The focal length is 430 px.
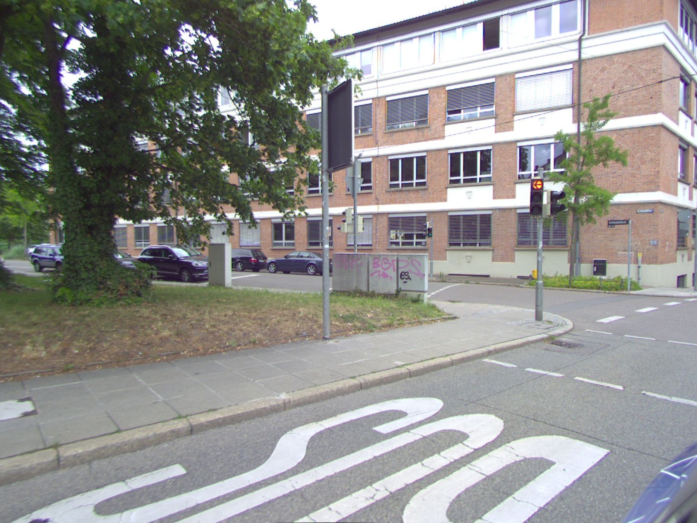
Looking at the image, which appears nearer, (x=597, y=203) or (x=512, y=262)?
(x=597, y=203)

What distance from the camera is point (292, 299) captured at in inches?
402

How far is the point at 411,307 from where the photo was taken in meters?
10.2

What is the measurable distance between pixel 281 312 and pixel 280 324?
869 millimetres

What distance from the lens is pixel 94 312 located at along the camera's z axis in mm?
6888

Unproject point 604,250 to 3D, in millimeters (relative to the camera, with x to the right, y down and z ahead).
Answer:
(13283, -549, 23217)

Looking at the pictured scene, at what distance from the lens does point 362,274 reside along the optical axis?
41.2ft

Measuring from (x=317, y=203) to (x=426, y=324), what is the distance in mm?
22728

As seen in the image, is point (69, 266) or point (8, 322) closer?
point (8, 322)

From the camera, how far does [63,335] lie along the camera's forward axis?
5.52 meters

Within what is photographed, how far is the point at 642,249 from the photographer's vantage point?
22445 mm

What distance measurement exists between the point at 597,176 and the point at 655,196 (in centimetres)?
274

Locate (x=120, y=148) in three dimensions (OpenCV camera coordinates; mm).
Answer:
(-4133, -1963, 7615)

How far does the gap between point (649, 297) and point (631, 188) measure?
854 cm

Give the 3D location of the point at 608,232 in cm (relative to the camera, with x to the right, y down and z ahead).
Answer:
(1344, -145, 2310)

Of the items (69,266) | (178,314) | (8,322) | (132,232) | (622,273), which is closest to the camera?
(8,322)

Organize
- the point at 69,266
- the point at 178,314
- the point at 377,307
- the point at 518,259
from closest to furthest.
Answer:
the point at 178,314
the point at 69,266
the point at 377,307
the point at 518,259

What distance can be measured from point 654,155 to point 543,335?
19.0 metres

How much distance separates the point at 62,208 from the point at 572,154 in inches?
809

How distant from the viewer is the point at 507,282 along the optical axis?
22417mm

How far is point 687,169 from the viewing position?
87.0ft

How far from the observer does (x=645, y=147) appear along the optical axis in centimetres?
2223

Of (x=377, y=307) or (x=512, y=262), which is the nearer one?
(x=377, y=307)
